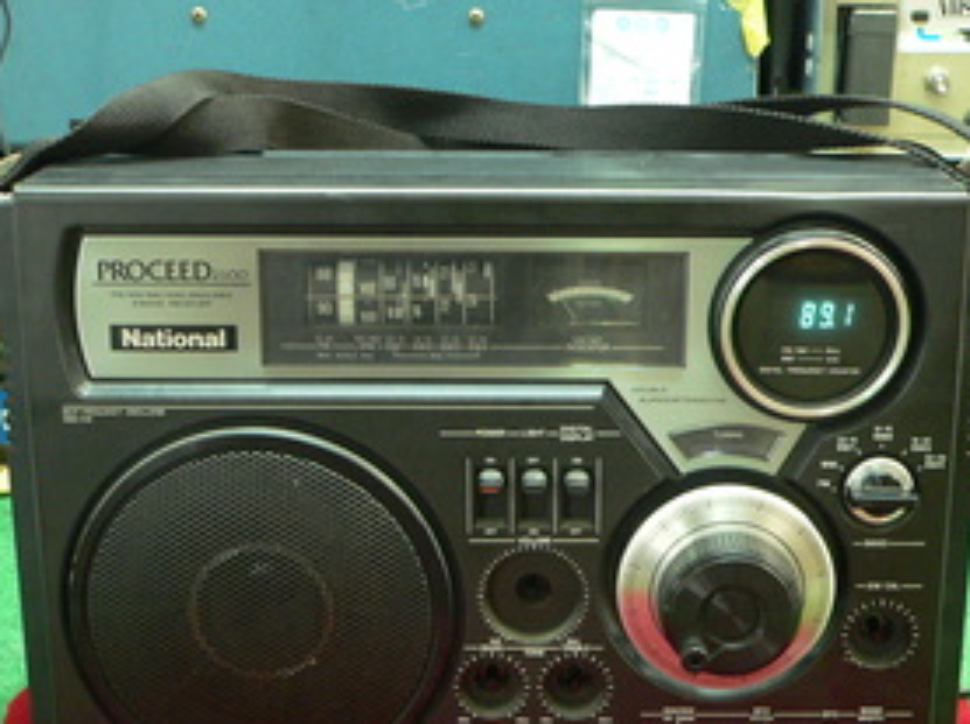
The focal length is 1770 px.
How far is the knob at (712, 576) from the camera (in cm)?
64.2
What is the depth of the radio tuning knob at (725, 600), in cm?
64.2
